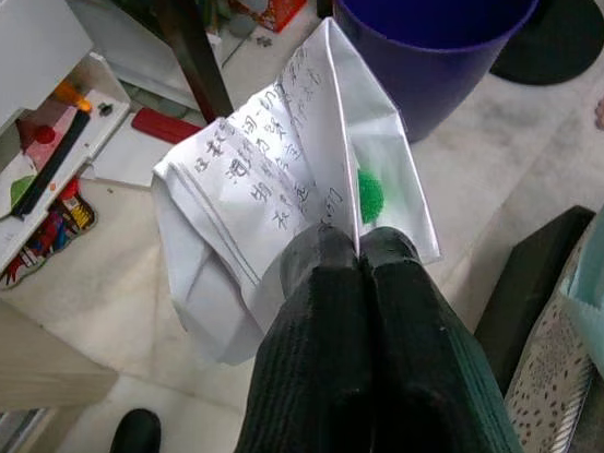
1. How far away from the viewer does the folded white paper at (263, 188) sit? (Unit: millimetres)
122
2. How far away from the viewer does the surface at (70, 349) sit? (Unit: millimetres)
664
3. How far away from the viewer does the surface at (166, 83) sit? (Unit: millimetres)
810
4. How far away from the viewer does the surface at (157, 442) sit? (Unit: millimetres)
668
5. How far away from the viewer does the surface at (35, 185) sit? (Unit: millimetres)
749
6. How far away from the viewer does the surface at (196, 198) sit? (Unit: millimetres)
117
